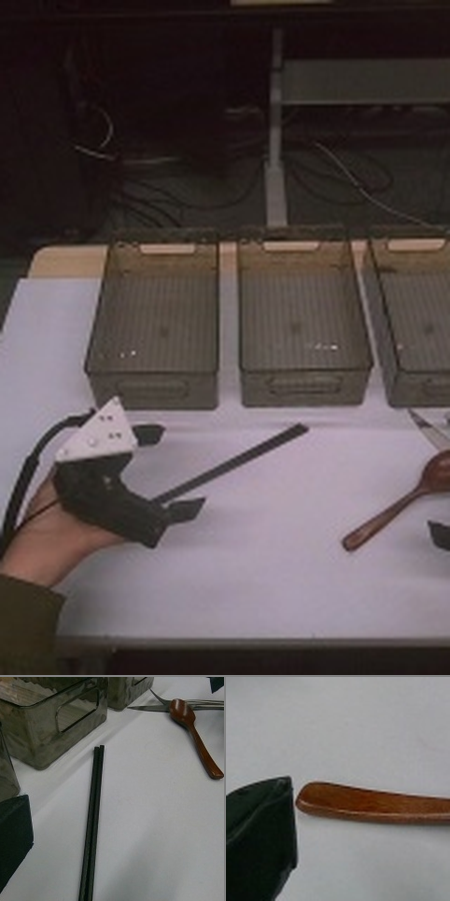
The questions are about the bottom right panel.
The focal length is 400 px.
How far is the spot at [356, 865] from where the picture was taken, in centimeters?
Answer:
16.8
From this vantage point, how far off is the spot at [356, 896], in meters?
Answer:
0.159
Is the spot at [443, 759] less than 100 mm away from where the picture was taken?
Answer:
Nope.
